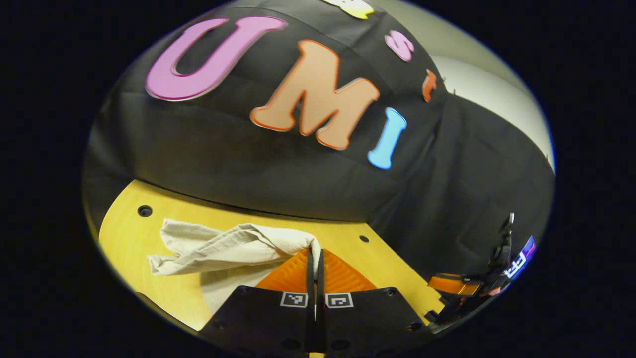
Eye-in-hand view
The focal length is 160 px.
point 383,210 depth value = 24 inches
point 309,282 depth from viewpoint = 3 inches
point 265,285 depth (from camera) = 3 inches
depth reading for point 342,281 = 3 inches
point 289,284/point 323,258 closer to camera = Point 289,284
